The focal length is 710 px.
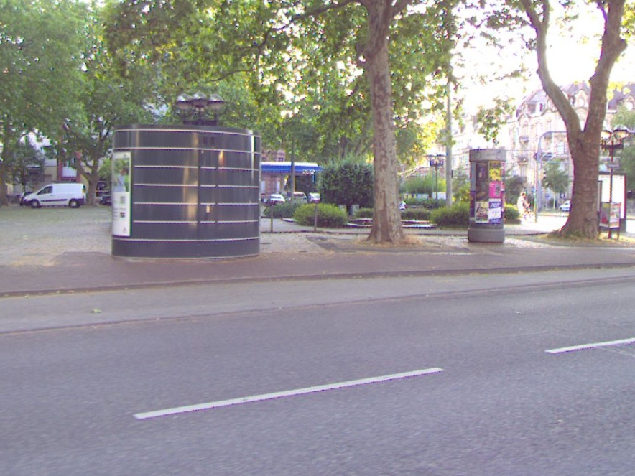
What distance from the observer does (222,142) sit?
14.9m

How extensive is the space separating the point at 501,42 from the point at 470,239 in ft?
48.4

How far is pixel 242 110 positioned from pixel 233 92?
2.34 meters

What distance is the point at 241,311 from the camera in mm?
9646

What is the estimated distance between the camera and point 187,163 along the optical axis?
47.7 ft

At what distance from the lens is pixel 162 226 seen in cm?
1450

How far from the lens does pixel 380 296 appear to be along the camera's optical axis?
1123 centimetres

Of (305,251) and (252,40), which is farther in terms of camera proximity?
(252,40)

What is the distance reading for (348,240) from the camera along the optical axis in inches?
764

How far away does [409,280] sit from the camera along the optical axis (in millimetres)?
13020

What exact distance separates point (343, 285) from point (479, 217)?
10.7 m

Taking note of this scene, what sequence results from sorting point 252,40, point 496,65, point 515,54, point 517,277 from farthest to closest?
point 515,54
point 496,65
point 252,40
point 517,277

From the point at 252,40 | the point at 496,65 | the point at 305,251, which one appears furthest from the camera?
the point at 496,65

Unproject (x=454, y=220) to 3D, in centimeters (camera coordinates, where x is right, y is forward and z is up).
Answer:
(527, 2790, 70)

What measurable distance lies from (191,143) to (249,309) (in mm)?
5855

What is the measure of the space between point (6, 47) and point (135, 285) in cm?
3099

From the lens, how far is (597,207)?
26224mm

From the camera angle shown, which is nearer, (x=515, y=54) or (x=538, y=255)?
(x=538, y=255)

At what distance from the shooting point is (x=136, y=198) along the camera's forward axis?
1447 cm

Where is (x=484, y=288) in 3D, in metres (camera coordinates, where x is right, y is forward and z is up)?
(2.80, 12.24, -0.82)

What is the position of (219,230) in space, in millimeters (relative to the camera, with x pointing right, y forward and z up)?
(-2115, 15040, 163)

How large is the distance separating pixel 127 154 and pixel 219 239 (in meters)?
2.58
